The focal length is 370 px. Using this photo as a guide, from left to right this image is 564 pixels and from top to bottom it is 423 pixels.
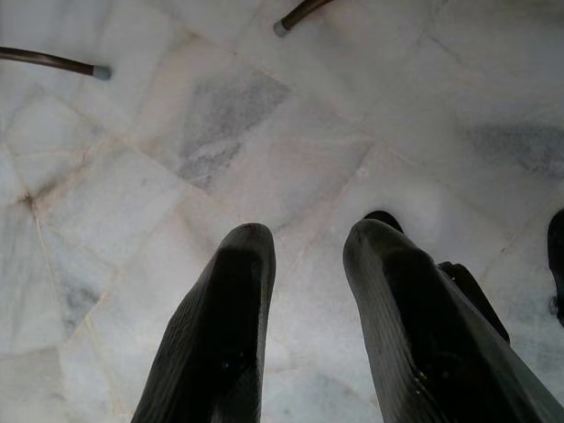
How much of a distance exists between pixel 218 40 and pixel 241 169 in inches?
10.15

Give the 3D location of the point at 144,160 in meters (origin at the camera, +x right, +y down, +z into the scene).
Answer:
(-0.279, -0.103, 0.756)

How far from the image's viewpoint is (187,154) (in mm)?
734

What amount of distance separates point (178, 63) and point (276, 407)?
69.1cm

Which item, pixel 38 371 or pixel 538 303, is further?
pixel 38 371

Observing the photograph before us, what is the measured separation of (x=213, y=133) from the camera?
72.1 centimetres

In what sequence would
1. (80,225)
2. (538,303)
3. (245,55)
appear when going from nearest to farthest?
(538,303) < (245,55) < (80,225)

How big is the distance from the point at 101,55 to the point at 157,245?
0.43 metres

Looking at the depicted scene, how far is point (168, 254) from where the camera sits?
0.74m

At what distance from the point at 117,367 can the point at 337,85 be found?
2.348 feet

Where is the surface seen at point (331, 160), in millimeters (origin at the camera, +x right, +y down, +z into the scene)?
(89, -91, 672)

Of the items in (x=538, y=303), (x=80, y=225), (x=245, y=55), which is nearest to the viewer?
(x=538, y=303)

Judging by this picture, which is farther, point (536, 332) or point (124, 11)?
point (124, 11)

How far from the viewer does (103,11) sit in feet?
2.65

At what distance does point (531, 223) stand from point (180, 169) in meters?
0.63

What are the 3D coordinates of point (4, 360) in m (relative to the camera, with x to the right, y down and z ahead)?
(-0.626, 0.335, 0.839)

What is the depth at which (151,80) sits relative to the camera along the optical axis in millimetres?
758

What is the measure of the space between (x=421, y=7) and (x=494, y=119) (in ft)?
0.76

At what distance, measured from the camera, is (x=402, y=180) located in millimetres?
646

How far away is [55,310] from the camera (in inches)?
31.76

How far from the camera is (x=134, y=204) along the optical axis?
76.1 centimetres

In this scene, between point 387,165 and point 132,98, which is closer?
point 387,165

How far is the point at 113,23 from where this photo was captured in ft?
2.62
